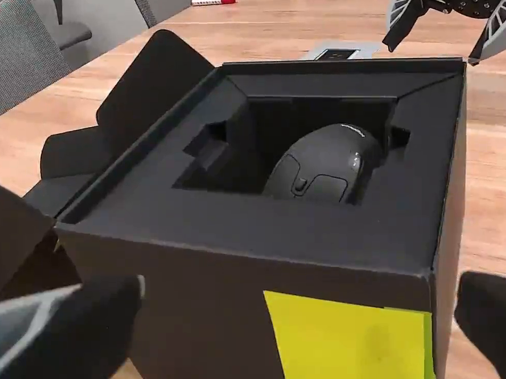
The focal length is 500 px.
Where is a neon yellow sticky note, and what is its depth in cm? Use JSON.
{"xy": [344, 352], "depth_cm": 24.1}
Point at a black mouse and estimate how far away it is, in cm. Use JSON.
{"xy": [326, 164], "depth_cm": 33.0}
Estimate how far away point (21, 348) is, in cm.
7.3
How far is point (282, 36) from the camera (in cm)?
96.2
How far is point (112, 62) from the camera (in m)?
1.009
